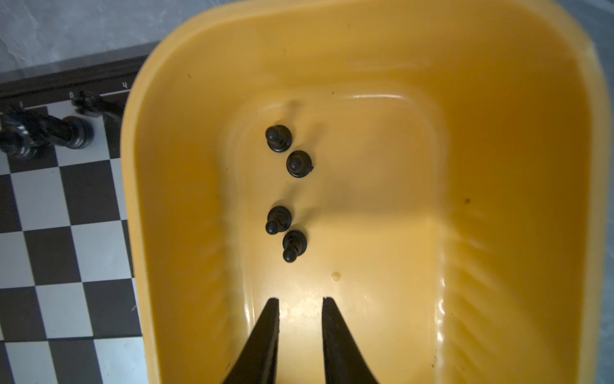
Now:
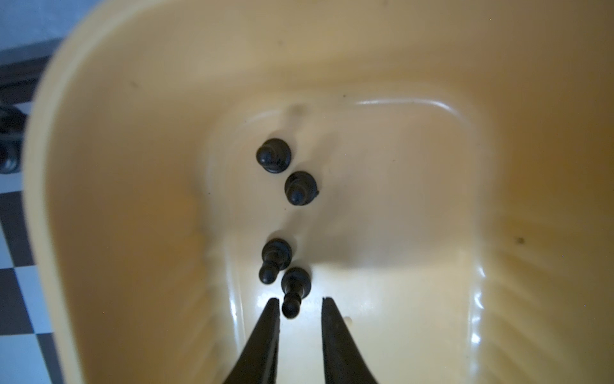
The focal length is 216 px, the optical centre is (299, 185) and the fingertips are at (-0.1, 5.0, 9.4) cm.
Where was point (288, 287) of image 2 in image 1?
[288, 243]
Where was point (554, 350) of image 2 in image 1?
[501, 288]
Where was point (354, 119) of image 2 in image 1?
[340, 111]
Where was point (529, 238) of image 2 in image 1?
[474, 198]
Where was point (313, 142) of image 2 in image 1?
[307, 128]
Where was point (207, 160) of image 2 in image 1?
[226, 141]
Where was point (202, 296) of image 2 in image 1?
[219, 251]
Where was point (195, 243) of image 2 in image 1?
[215, 206]
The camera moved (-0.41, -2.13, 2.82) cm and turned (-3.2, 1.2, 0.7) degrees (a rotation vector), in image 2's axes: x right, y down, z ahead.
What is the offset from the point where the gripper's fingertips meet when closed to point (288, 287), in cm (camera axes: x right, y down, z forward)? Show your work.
Same point in image 1: (288, 243)
Lens distortion: small
Corrected for the turn = (288, 243) rotated by (3.2, -1.2, -0.7) degrees = (284, 230)
Disparity in y = 230 - 287 = -57 px
Pixels from centre = 230 - 185 = 45 px
Depth = (focal length * move down - pixels from centre * move ahead) / disparity = (216 * (-2.13) - 45 * 2.82) / (-57) = (-460.08 - 126.9) / (-57) = -586.98 / (-57) = 10.3 cm
Right of the camera ≈ -0.5 cm
Down from the camera ≈ 4.5 cm
Offset = (right, down, depth) - fingertips = (-0.5, 4.5, 10.3) - (-0.1, 5.0, 9.4) = (-0.4, -0.5, 0.9) cm
Between the fingers? maybe
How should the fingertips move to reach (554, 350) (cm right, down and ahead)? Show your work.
Same point in image 1: (501, 288)
Lens distortion: small
Corrected for the turn = (501, 288) rotated by (3.2, -1.2, -0.7) degrees = (489, 269)
Disparity in y = 269 - 350 = -81 px
Pixels from centre = 269 - 185 = 84 px
Depth = (focal length * move down - pixels from centre * move ahead) / disparity = (216 * (-2.13) - 84 * 2.82) / (-81) = (-460.08 - 236.88) / (-81) = -696.96 / (-81) = 8.6 cm
Right of the camera ≈ 10.2 cm
Down from the camera ≈ 6.1 cm
Offset = (right, down, depth) - fingertips = (10.2, 6.1, 8.6) - (-0.1, 5.0, 9.4) = (10.3, 1.1, -0.8) cm
Between the fingers? no
